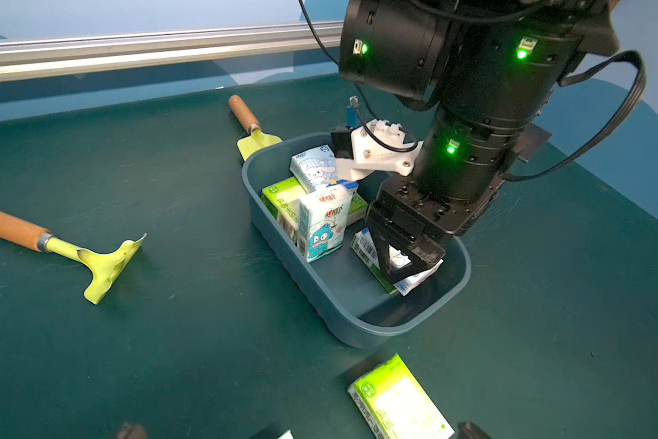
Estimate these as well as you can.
finger-to-blue cartoon packet located at (323, 208) gap = 22.4 cm
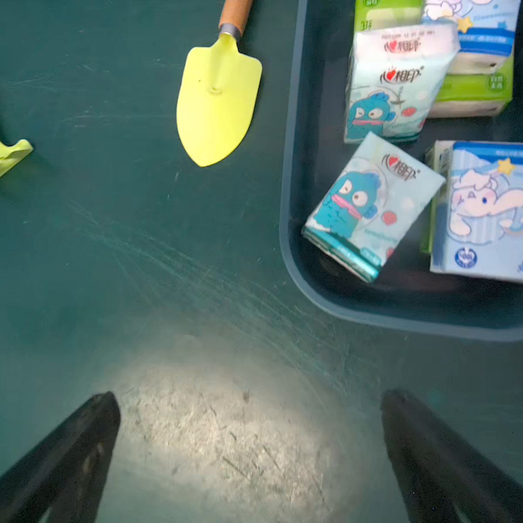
finger-to-yellow-green toy spade located at (222, 75) gap = 25.5 cm
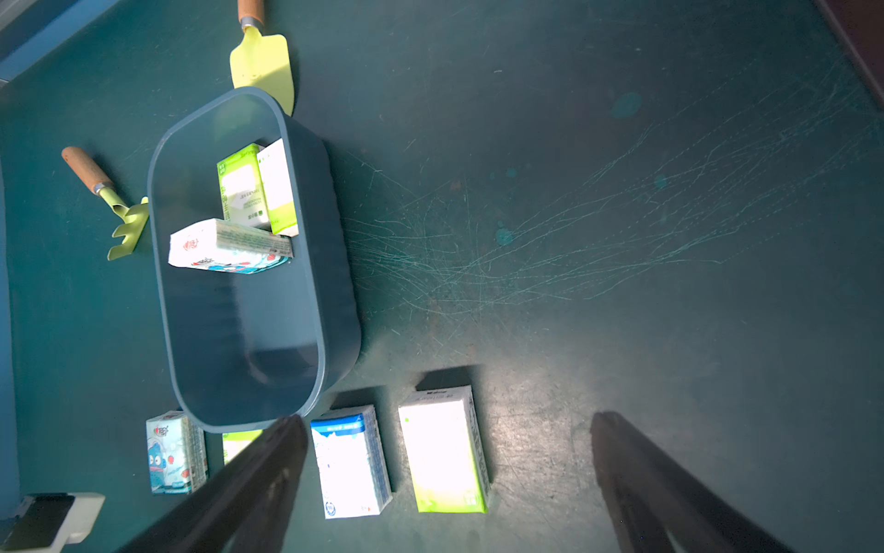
finger-to-yellow-green toy trowel located at (259, 58) gap = 36.9 cm
